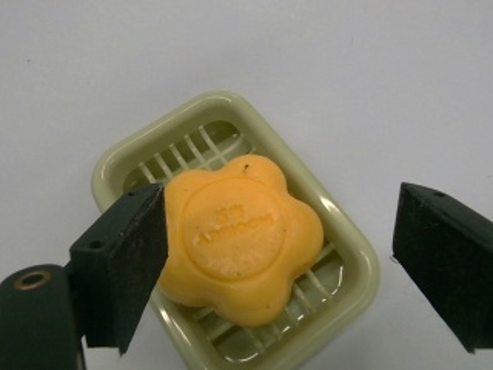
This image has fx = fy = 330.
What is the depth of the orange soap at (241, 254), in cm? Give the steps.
Actual size ~ 6.3 cm
Opposite edges: (238, 324), (247, 155)
Size in pixels = sqrt((247 - 238)**2 + (324 - 155)**2) = 169 px
Distance from the camera = focal length * actual size / size in pixels = 330 * 6.3 / 169 = 12.3 cm
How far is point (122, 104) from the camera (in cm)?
20.3
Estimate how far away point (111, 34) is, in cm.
22.4
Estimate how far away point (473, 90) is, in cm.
19.4
